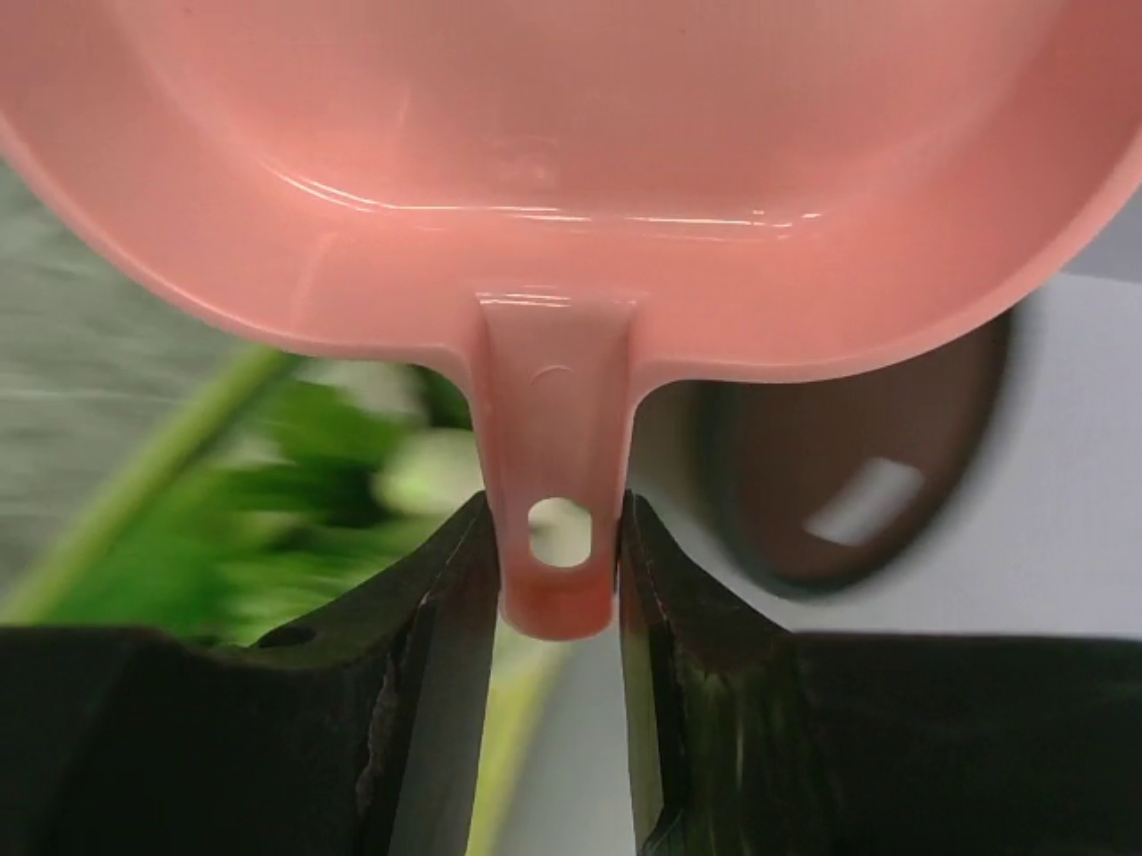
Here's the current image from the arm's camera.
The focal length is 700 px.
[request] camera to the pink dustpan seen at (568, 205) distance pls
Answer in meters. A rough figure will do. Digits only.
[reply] 0.12
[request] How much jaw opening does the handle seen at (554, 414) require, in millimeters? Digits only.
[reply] 25
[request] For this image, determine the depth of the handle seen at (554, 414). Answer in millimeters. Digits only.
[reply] 123
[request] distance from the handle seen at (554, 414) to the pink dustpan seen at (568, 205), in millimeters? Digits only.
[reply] 37
